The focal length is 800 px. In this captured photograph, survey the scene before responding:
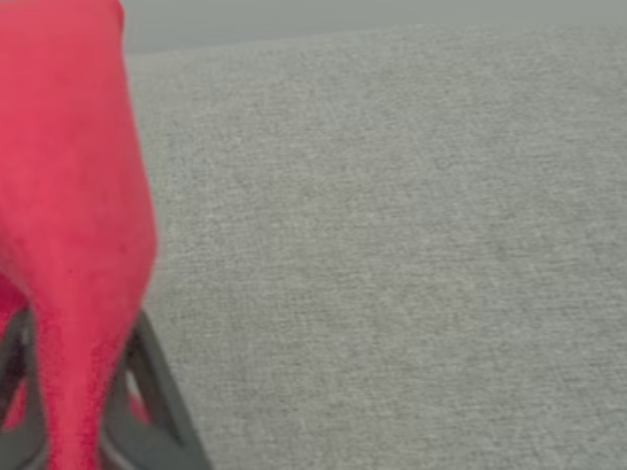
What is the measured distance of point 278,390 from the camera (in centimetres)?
23.7

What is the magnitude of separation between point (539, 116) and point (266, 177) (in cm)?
11.3

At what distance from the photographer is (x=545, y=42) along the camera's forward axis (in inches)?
15.45

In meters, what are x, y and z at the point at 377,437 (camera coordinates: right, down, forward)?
(0.017, 0.056, 0.233)

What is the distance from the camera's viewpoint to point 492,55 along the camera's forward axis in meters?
0.379

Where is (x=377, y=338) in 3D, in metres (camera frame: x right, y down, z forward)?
(0.018, 0.032, 0.257)

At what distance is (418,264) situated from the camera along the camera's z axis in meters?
0.281

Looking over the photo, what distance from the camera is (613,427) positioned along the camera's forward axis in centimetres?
25.0

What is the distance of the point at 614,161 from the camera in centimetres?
33.3

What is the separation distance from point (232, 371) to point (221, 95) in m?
0.143

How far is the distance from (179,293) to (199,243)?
0.079ft

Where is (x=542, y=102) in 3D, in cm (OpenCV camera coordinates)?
(8.6, -5.2, 35.5)

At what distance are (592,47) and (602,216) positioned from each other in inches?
4.52

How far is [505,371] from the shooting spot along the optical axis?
0.256 metres

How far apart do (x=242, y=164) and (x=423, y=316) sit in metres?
0.088

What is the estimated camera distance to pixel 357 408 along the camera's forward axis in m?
0.238

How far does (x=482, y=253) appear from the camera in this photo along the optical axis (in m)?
0.288
